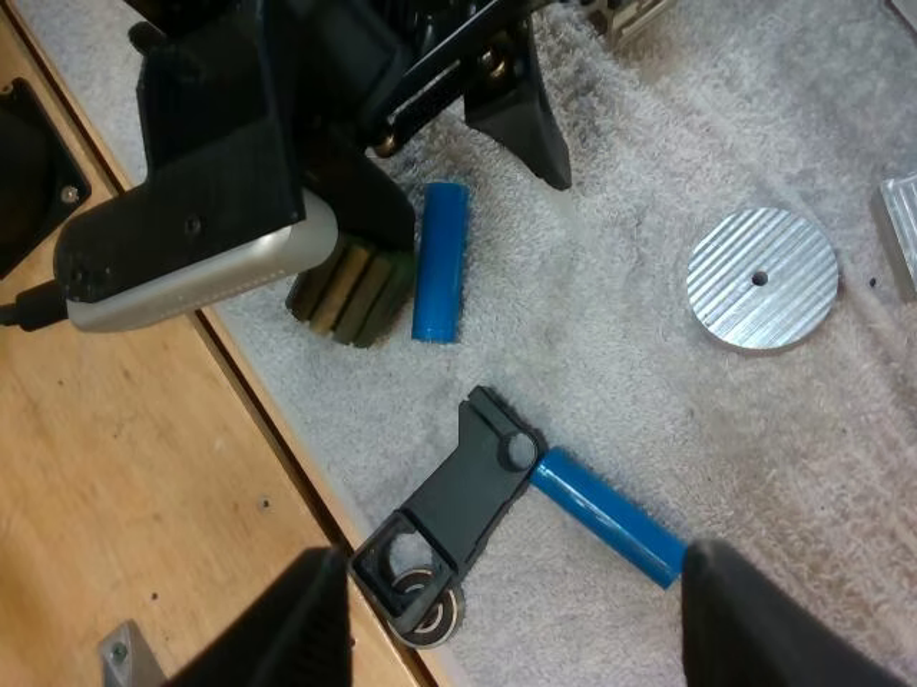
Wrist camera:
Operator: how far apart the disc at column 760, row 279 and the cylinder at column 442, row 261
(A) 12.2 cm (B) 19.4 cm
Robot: (A) 12.2 cm
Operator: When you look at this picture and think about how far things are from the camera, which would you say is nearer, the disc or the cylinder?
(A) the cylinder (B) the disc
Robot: (B) the disc
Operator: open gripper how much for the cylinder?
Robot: 1.9 cm.
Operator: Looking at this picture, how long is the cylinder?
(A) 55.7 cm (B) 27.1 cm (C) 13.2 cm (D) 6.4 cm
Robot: (D) 6.4 cm
